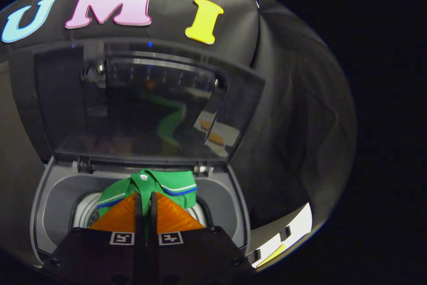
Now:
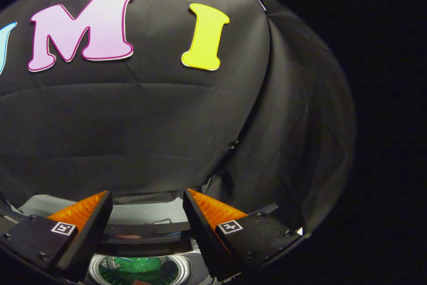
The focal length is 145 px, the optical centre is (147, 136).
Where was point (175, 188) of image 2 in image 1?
hidden
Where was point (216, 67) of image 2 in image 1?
[212, 41]
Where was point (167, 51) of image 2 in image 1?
[175, 25]
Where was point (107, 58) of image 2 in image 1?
[131, 24]
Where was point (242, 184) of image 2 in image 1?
[237, 150]
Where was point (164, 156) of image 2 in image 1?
hidden
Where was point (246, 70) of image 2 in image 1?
[237, 48]
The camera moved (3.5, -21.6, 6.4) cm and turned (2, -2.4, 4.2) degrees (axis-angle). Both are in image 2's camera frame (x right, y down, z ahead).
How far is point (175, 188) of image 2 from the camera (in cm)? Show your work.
In image 1: hidden, so can't triangulate
Estimated depth ≈ 80.6 cm
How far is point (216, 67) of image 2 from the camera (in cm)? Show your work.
In image 1: (212, 41)
Lens distortion: too large to triangulate
Estimated depth ≈ 40.9 cm
